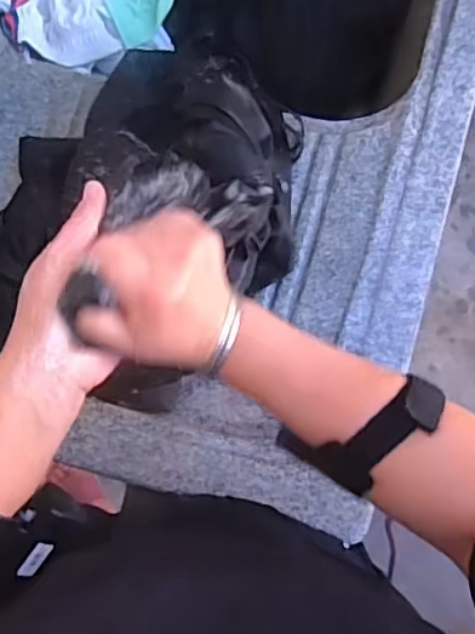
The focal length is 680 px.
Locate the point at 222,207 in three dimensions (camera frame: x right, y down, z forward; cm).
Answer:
(-1.1, -7.2, 43.9)

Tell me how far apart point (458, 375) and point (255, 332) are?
3.344 feet

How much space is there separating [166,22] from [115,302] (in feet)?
1.44

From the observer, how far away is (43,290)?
37.3 cm

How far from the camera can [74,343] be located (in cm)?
37.8

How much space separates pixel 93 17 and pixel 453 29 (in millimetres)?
338

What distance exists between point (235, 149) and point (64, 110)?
0.23 m

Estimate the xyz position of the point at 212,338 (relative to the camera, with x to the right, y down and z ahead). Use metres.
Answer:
(-0.016, 0.013, 0.411)

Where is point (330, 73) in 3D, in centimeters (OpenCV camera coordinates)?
(9.7, -25.8, 71.1)

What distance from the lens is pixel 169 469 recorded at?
547 mm

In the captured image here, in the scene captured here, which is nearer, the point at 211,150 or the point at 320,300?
the point at 211,150

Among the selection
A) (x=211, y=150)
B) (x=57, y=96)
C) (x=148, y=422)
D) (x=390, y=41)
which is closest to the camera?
(x=211, y=150)

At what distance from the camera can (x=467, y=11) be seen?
1.965ft

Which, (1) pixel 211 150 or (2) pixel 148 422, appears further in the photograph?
(2) pixel 148 422

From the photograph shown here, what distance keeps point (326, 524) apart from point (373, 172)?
0.30 meters

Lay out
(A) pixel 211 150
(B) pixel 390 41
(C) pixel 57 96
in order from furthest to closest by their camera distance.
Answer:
1. (B) pixel 390 41
2. (C) pixel 57 96
3. (A) pixel 211 150

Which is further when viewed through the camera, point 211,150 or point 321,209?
point 321,209

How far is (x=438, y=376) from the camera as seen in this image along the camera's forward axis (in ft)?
4.42

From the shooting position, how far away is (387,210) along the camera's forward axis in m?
0.58

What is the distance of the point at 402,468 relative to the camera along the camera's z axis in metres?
0.39

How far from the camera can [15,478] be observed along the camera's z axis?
0.37m

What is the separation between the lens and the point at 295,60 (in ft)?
2.28

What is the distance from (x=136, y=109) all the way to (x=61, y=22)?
190mm
